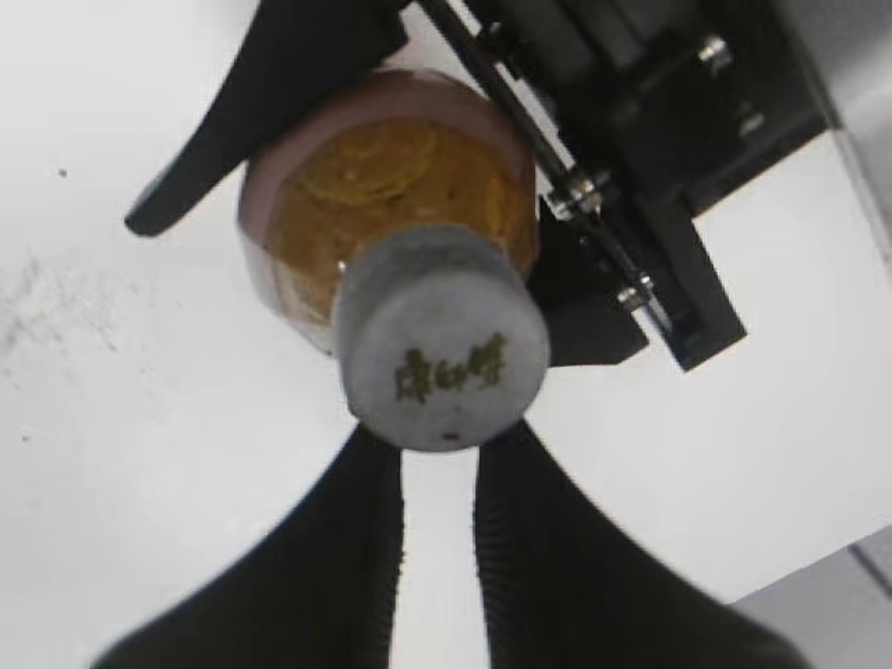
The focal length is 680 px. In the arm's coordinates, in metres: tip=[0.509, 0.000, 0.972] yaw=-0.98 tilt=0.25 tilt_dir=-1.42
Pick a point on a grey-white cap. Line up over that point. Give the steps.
Grey-white cap: pixel (441, 356)
Spot straight below the gripper: (328, 135)
Error right in the image ≈ -0.005 m (as if seen from straight overhead; perspective puts the point's pixel right of the landing spot)
Error up in the image ≈ 0.032 m (as if seen from straight overhead; perspective puts the point's pixel below the landing spot)
Image right, in the arm's axes = (cos(yaw), sin(yaw)) = (cos(-0.98), sin(-0.98)) = (0.557, -0.830)
Image up, in the arm's axes = (-sin(yaw), cos(yaw)) = (0.830, 0.557)
Move = error right × image right + error up × image up = -0.005 × (0.557, -0.830) + 0.032 × (0.830, 0.557) = (0.024, 0.022) m
Target = tip + move = (0.509, 0.000) + (0.024, 0.022) = (0.533, 0.022) m
Distance to move = √(0.024² + 0.022²) = 0.033 m
Lined up before moving (within 0.02 m)? 0.033 ≥ 0.02, so no
